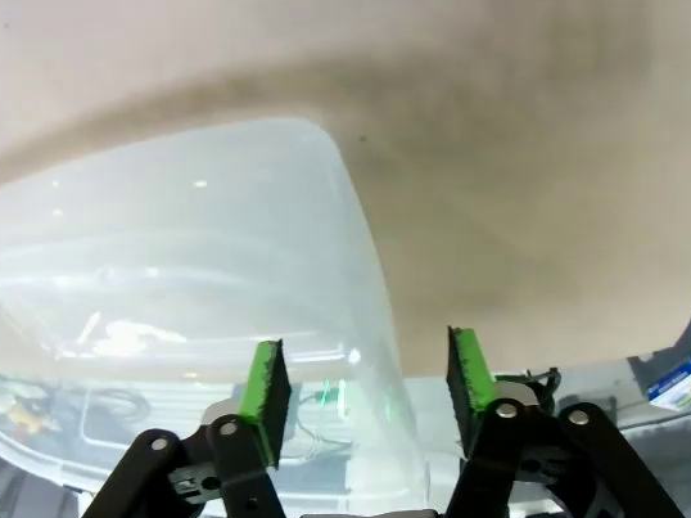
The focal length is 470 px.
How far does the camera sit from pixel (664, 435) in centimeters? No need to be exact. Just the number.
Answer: 227
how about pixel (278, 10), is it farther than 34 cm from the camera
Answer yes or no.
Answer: no
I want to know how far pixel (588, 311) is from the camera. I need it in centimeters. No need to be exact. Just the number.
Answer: 24
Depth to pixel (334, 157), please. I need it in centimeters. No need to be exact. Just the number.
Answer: 18
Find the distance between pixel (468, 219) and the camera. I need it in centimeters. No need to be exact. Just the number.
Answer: 20
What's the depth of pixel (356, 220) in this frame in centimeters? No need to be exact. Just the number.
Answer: 20
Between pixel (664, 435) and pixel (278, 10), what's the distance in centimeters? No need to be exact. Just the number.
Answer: 313
